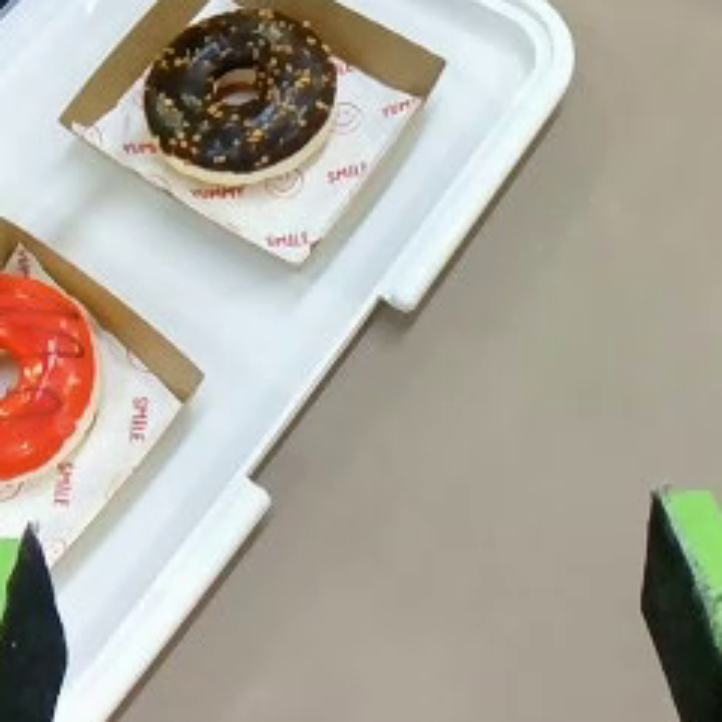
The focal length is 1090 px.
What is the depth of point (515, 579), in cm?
43.8
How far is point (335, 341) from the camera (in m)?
0.47
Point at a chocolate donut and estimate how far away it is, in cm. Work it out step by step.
Position in the image: (227, 136)
Opposite edges: (145, 96), (335, 96)
Apparent span = 335 - 145 = 190 px
Actual span ≈ 9.1 cm
Distance = focal length * actual span / apparent span = 1090 * 9.1 / 190 = 52.2 cm
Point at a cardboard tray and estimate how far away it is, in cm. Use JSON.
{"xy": [1, 236], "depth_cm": 48.7}
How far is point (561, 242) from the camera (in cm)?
50.8
